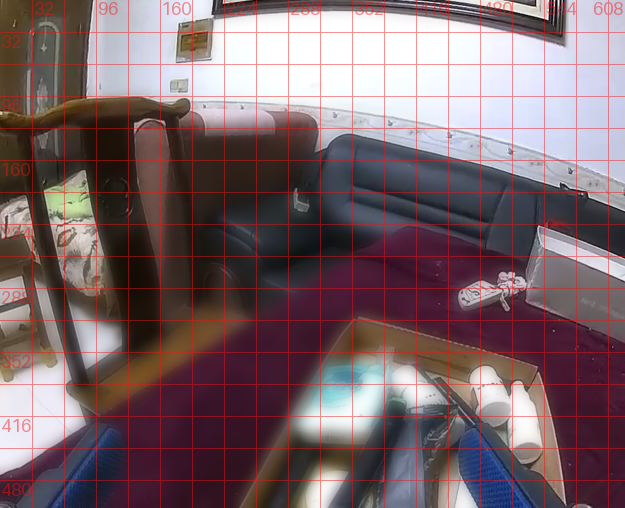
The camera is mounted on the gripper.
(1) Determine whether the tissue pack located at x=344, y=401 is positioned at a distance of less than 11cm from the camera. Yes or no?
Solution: No
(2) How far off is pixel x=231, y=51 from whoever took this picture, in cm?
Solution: 203.5cm
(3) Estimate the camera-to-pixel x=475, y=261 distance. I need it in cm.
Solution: 66.8cm
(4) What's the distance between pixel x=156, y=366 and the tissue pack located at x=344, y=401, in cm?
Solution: 54.8cm
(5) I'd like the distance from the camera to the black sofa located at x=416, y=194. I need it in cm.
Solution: 153.8cm
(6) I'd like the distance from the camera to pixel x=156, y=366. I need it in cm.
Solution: 69.0cm
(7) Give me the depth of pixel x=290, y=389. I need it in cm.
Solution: 31.8cm
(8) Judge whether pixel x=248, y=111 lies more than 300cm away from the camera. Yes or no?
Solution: No
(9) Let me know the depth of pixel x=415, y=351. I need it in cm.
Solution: 36.5cm
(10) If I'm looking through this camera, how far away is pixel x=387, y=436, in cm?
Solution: 22.6cm
